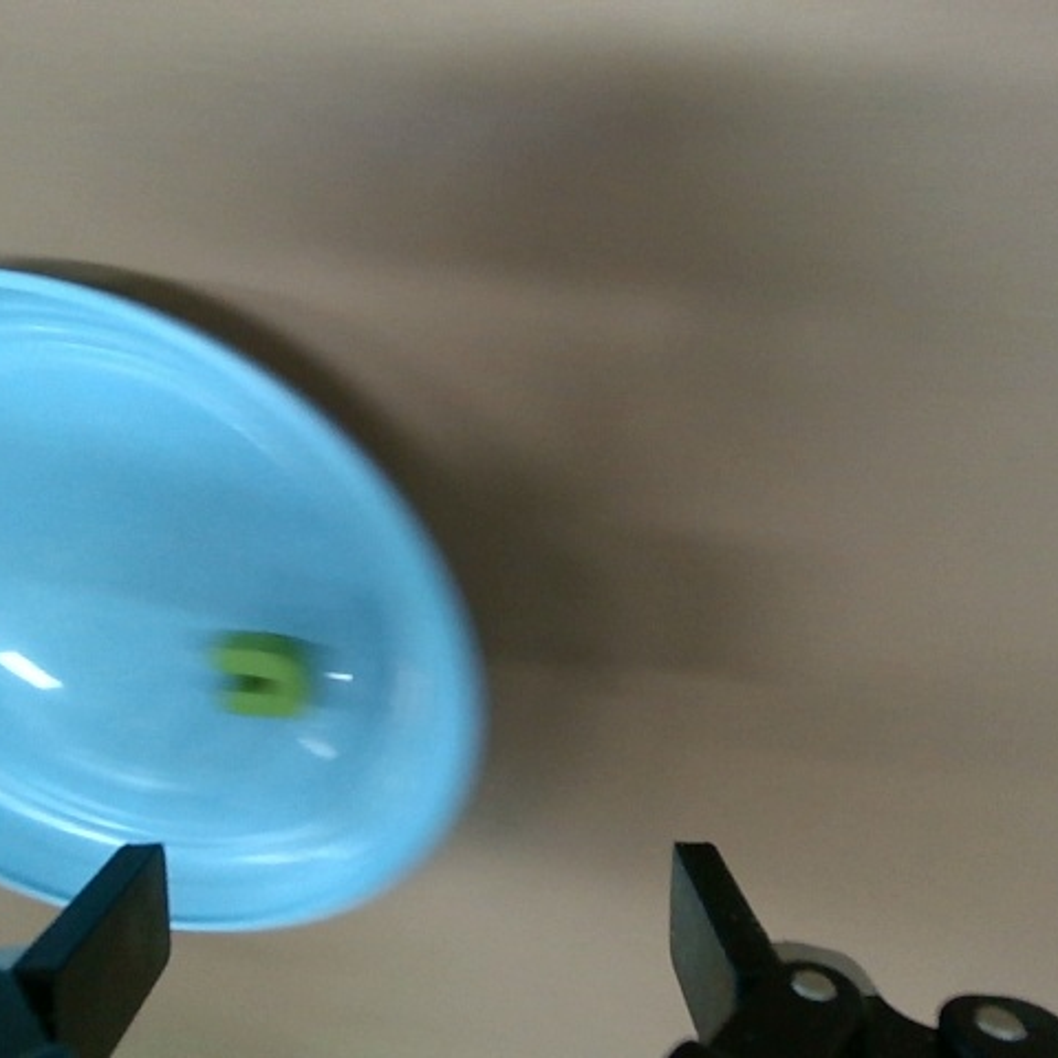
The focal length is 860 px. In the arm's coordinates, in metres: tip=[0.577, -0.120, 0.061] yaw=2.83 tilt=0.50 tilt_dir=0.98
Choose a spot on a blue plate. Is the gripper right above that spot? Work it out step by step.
Blue plate: pixel (100, 596)
Spot straight below the gripper: (457, 709)
Error right in the image ≈ -0.095 m
Error up in the image ≈ 0.012 m
Image right, in the arm's axes = (cos(yaw), sin(yaw)) = (cos(2.83), sin(2.83)) = (-0.952, 0.307)
Image up, in the arm's axes = (-sin(yaw), cos(yaw)) = (-0.307, -0.952)
Move = error right × image right + error up × image up = -0.095 × (-0.952, 0.307) + 0.012 × (-0.307, -0.952) = (0.087, -0.041) m
Target = tip + move = (0.577, -0.120) + (0.087, -0.041) = (0.664, -0.161) m
Length of the move = √(0.087² + (-0.041)²) = 0.096 m
Lined up (within 0.02 m)? 0.096 ≥ 0.02, so no
